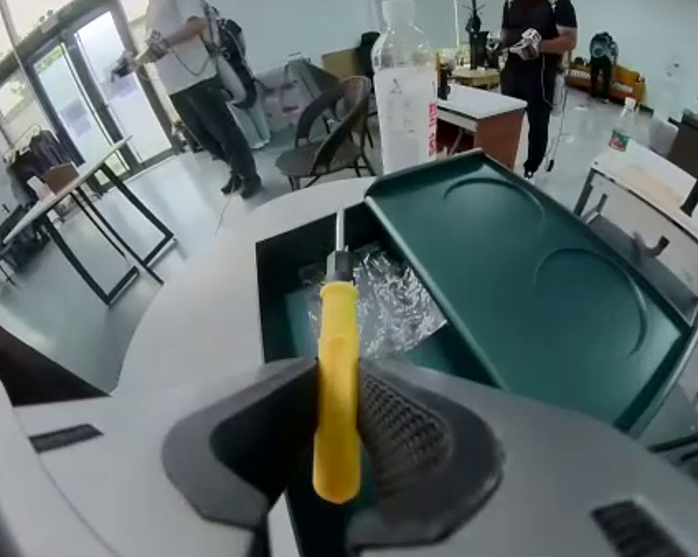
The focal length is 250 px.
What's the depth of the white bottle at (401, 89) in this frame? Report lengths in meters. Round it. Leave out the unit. 0.19
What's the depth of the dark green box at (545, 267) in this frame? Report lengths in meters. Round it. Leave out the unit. 0.15
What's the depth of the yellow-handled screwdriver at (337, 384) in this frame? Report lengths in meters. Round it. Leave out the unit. 0.10
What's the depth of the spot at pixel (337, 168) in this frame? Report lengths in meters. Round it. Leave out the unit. 1.00
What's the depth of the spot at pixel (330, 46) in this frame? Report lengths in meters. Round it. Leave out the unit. 2.61
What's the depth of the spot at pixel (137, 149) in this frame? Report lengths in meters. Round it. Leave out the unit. 2.91
